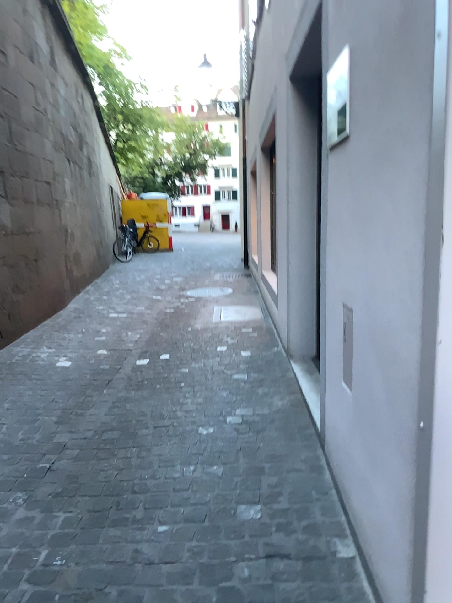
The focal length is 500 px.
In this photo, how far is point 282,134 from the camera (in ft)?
12.2

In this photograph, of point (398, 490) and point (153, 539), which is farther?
point (153, 539)

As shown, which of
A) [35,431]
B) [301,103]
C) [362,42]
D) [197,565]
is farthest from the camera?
[301,103]

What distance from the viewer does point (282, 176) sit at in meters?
3.79

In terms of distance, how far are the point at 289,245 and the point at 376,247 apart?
2.40 m

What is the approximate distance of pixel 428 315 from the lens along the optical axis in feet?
3.46

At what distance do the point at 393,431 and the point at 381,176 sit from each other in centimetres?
69

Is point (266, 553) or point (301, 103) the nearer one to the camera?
point (266, 553)

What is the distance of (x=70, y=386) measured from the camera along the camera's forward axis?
11.8 feet

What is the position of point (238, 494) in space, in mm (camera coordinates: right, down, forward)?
(55, 855, 2145)

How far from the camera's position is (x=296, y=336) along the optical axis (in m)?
3.89

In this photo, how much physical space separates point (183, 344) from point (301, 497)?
2545mm

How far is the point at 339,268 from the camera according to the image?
1974 millimetres

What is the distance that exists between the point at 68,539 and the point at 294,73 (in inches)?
120

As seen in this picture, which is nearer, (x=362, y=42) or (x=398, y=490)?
(x=398, y=490)

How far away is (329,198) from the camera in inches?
81.8

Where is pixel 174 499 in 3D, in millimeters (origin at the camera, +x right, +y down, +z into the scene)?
(-217, 873, 2141)

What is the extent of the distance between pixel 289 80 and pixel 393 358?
8.89 feet

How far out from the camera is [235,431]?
2.76 metres

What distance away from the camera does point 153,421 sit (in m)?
2.94

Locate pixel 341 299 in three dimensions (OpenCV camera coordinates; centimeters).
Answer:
(45, 2, 196)

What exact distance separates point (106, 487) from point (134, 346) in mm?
2334

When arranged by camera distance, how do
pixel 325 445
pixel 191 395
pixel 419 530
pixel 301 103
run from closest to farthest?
pixel 419 530 → pixel 325 445 → pixel 191 395 → pixel 301 103
